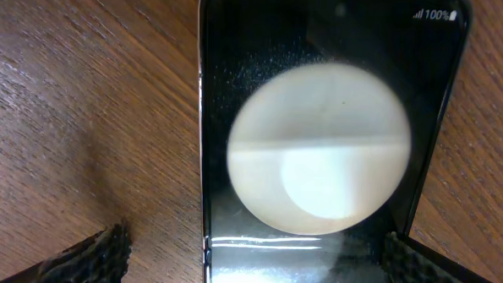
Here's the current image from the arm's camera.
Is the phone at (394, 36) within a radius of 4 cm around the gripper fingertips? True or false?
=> false
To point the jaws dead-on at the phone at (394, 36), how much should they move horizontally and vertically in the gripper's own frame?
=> right: 3.9 cm, up: 6.7 cm
